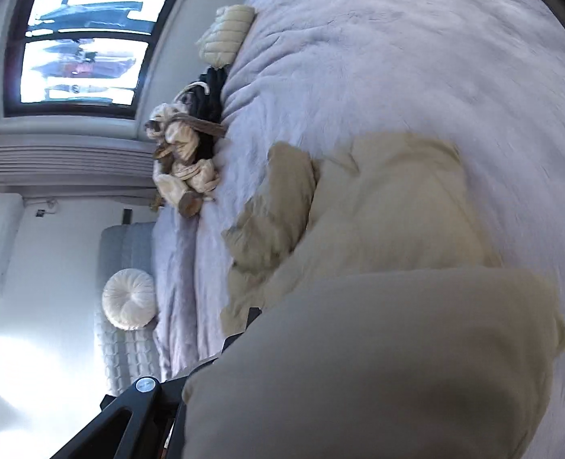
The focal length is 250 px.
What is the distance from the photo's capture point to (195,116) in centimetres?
73.0

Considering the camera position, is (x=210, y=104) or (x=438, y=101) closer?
(x=438, y=101)

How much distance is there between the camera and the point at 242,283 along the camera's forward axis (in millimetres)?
426

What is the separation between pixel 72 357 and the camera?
1.18 meters

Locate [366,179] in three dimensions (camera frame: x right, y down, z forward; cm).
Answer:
(8.2, -5.0, 23.8)

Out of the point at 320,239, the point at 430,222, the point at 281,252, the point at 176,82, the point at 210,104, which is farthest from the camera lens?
the point at 176,82

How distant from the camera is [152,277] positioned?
4.593ft

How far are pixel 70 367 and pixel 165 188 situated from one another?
1.58 m

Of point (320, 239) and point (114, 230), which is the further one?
point (114, 230)

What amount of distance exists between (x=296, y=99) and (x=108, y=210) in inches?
84.48

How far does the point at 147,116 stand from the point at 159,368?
1729mm

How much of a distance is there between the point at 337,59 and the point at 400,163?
25.6 centimetres

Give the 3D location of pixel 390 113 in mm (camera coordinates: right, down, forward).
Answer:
(126, -139, 257)

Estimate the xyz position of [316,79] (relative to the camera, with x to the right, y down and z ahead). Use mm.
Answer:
(61, -265, 384)

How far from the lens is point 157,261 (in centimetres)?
134.8

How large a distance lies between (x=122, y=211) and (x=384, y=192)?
2.35 metres

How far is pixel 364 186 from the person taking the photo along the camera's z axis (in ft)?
0.78

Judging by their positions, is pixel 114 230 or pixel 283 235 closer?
pixel 283 235

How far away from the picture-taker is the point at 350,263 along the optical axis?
23.0 cm

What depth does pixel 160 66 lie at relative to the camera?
1.30m

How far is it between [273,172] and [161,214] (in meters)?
1.47

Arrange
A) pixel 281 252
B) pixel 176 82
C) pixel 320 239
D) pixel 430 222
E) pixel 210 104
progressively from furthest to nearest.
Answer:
pixel 176 82 > pixel 210 104 > pixel 281 252 > pixel 320 239 > pixel 430 222

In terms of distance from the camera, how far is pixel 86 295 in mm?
1467
